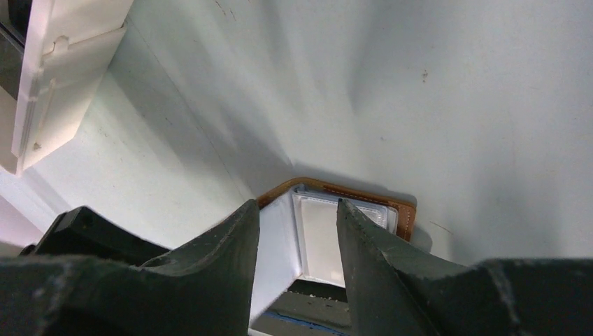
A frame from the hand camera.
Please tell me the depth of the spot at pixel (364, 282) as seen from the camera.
86 mm
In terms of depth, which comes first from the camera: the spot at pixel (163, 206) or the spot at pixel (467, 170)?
The spot at pixel (467, 170)
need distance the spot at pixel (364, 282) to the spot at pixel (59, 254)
179 mm
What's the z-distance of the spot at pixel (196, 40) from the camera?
170 mm
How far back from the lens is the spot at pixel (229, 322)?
83 mm
